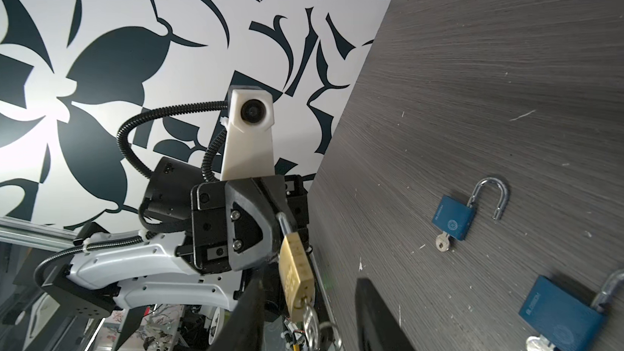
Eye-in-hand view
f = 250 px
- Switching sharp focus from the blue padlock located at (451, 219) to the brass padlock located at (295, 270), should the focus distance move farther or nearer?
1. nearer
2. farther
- 1
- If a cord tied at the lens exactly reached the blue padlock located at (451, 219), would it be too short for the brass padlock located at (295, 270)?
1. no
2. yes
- 1
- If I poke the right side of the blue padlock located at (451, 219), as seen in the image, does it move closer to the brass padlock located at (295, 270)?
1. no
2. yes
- 2
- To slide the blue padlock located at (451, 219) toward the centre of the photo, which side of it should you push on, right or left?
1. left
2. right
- 2
